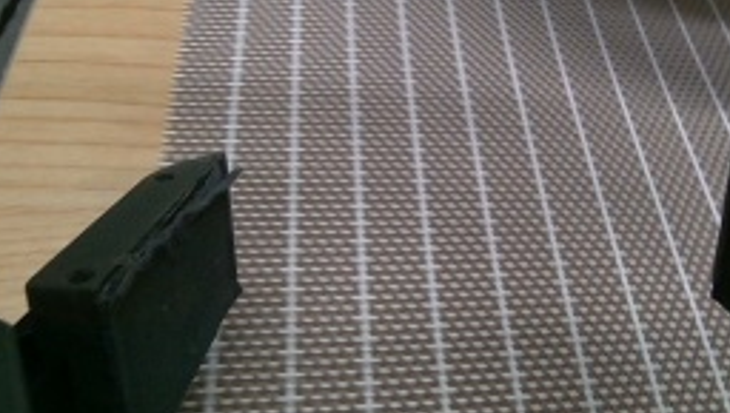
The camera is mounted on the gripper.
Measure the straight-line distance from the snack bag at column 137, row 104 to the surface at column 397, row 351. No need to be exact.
Not found.

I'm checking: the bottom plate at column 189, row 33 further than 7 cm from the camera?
Bottom plate not found.

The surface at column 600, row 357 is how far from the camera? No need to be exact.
About 11 cm.

